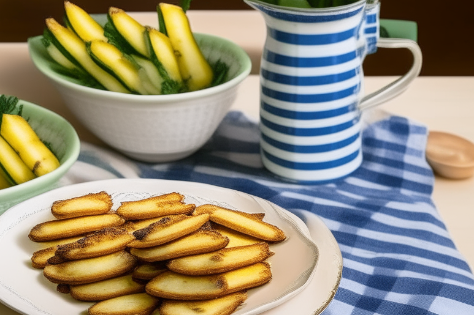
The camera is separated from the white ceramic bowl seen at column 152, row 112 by 44 inches.
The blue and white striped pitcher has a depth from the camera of 43 inches.
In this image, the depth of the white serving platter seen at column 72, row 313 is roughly 35 inches.
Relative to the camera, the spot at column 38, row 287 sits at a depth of 36 inches.
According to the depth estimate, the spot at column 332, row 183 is 44 inches from the camera.
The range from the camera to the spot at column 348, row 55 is 43 inches.
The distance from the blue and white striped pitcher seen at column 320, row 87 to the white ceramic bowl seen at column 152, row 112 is 6 inches.
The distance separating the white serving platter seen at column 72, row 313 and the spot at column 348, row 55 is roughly 15 inches.
